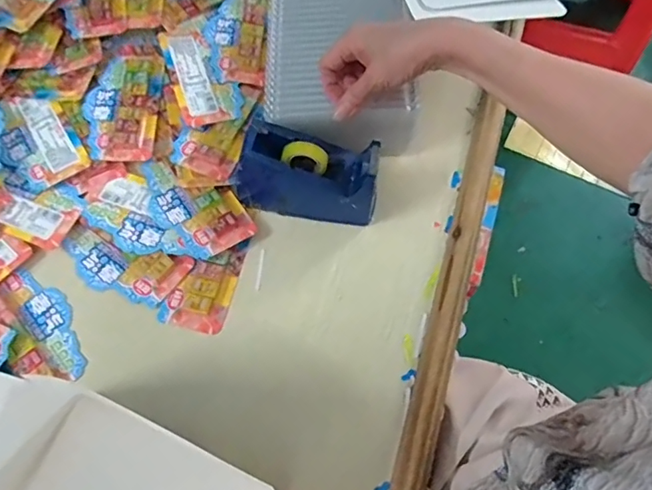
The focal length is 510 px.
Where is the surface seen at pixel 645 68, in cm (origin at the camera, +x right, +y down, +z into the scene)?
(95.6, -52.8, 151.2)

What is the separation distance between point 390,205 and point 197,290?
0.21 metres

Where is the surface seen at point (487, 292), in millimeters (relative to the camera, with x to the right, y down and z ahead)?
(374, 110, 1173)

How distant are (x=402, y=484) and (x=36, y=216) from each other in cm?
42.8

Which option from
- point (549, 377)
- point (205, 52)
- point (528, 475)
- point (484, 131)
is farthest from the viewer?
point (549, 377)

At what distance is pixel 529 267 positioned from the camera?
1193 millimetres

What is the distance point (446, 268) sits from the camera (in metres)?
0.49

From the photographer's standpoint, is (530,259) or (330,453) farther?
(530,259)

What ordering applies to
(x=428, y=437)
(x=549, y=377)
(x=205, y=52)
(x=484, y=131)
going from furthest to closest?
(x=549, y=377)
(x=205, y=52)
(x=484, y=131)
(x=428, y=437)

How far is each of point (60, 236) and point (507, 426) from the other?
46.8 centimetres

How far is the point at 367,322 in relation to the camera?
1.567 ft

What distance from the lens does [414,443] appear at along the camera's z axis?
0.42m

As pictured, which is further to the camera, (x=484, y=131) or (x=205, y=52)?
(x=205, y=52)

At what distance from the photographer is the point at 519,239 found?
46.94 inches

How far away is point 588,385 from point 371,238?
879mm

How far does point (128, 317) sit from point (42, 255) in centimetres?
10.8

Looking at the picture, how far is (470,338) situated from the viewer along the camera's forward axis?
3.763 feet

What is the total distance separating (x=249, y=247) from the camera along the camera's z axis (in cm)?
50.4

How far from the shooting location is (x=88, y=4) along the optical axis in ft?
1.91

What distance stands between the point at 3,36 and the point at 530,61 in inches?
22.12

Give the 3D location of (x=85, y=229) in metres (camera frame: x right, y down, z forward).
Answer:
(-0.240, -0.016, 0.506)

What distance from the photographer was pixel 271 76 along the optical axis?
1.704 ft

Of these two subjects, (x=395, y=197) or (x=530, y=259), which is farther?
(x=530, y=259)
